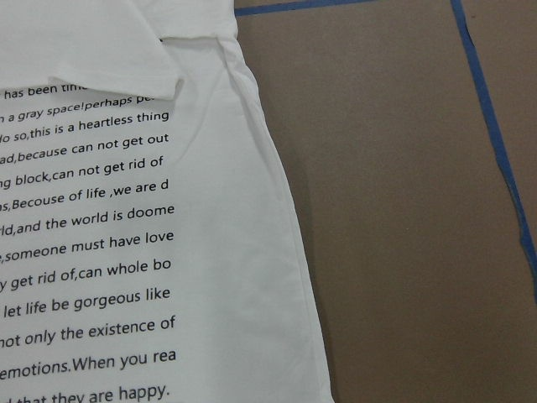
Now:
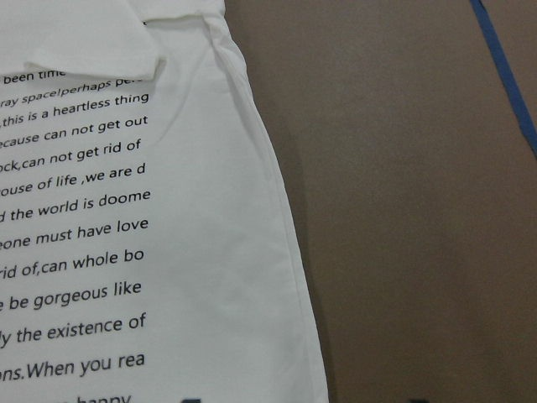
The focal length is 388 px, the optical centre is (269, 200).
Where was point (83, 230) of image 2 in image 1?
[114, 240]
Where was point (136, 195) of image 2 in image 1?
[161, 209]
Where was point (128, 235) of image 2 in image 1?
[156, 246]
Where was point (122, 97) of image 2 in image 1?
[144, 115]
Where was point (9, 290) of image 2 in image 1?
[50, 293]
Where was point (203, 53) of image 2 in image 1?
[218, 75]
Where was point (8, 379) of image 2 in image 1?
[57, 372]
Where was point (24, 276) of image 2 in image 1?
[63, 281]
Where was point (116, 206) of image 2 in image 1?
[143, 219]
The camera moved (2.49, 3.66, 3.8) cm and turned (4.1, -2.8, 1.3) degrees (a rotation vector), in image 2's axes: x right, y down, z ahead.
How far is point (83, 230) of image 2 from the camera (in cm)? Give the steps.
In image 1: (114, 240)
Lens distortion: small
With the camera's turn undone = (114, 240) rotated by (-4.1, 2.8, -1.3) degrees = (135, 271)
Disparity in x = 135 − 83 = 52 px
Pixels from centre = 135 − 269 = -134 px
Depth = (focal length × move right − pixels from centre × move ahead) / disparity = (388 × 2.49 − (-134) × 3.8) / 52 = (966.12 − (-509.2)) / 52 = 1475.32 / 52 = 28.4 cm
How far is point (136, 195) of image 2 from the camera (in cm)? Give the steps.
In image 1: (161, 209)
Lens distortion: small
With the camera's turn undone = (161, 209) rotated by (-4.1, 2.8, -1.3) degrees = (181, 239)
Disparity in x = 181 − 136 = 45 px
Pixels from centre = 181 − 269 = -88 px
Depth = (focal length × move right − pixels from centre × move ahead) / disparity = (388 × 2.49 − (-88) × 3.8) / 45 = (966.12 − (-334.4)) / 45 = 1300.52 / 45 = 28.9 cm
